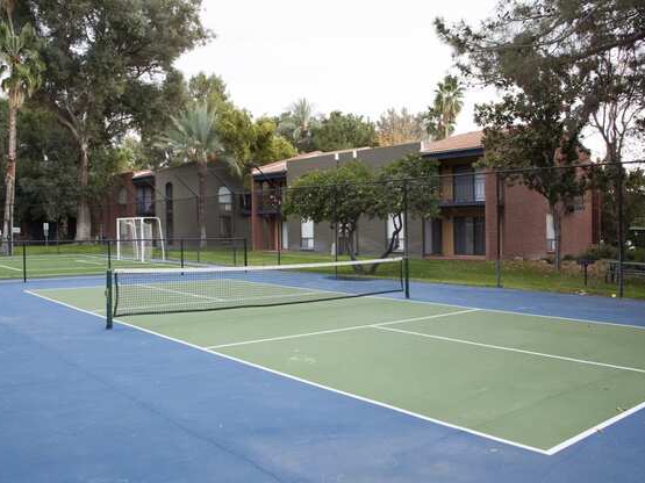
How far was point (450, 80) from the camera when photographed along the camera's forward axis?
550 inches

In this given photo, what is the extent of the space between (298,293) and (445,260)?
1078cm

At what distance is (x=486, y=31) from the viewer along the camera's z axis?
37.9ft

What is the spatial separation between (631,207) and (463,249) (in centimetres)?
712

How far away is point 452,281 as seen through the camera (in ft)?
57.3

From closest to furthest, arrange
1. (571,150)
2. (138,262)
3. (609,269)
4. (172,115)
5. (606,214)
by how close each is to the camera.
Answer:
(609,269) → (571,150) → (138,262) → (606,214) → (172,115)

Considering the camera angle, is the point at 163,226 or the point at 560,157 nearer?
the point at 560,157

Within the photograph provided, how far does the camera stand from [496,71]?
11.5 metres

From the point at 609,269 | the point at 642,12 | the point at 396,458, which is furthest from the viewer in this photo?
the point at 609,269

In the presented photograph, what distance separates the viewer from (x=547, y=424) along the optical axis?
4.91m

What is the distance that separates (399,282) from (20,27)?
29.8m

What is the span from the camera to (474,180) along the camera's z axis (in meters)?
26.2

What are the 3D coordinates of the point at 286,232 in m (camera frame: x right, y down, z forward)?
(-2.08, -0.51, 35.01)

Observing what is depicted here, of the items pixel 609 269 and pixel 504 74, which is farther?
pixel 609 269

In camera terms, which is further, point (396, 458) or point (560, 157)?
point (560, 157)

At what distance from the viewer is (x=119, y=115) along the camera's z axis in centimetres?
4104

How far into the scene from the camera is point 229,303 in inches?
500

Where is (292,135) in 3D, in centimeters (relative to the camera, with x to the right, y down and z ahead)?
(-268, -943, 5364)

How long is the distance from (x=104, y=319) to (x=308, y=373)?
5427mm

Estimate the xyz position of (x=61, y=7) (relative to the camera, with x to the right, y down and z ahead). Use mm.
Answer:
(-14864, -13313, 34447)

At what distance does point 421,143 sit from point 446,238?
15.0ft

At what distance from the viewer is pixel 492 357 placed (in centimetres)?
751

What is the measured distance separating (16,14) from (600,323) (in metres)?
36.4
